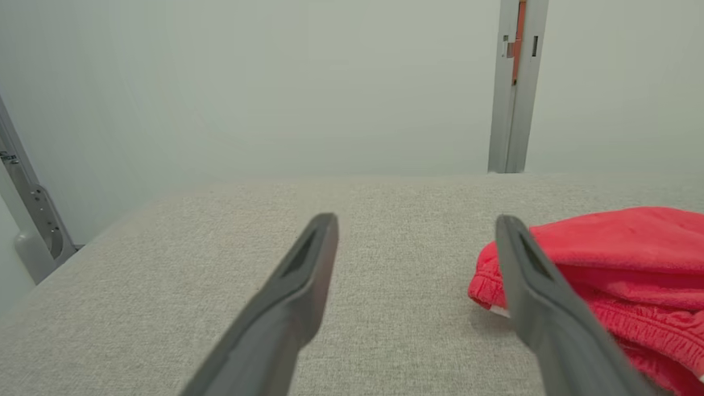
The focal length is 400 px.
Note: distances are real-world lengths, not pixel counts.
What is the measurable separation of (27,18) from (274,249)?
74.9 cm

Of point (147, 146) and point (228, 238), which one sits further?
point (147, 146)

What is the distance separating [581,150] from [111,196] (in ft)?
3.33

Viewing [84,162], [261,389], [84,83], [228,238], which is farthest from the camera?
[84,162]

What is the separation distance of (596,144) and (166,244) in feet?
2.49

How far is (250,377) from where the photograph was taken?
0.06m

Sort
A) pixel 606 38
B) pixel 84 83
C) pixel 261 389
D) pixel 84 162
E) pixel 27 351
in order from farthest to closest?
pixel 84 162
pixel 84 83
pixel 606 38
pixel 27 351
pixel 261 389

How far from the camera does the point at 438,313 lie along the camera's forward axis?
0.27 m

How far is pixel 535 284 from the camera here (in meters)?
0.08

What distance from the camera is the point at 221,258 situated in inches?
14.29

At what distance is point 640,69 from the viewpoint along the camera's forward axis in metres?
0.66

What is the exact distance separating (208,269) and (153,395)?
0.12 m

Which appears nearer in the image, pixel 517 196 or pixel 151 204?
pixel 517 196

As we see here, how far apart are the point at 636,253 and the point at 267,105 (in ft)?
2.28

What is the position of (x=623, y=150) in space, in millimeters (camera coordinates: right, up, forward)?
(545, 96, 729)

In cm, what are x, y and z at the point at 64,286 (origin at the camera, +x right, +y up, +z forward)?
(-25.2, -7.8, 36.9)

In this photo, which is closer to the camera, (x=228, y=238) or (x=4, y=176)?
(x=228, y=238)

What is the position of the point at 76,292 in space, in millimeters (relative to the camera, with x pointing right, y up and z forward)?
(-232, -80, 353)

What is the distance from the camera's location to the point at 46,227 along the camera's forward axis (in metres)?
0.95

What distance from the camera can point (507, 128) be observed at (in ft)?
2.44

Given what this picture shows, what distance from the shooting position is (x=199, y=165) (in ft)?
2.84

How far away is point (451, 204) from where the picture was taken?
0.41m

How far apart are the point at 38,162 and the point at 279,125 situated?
54.5cm
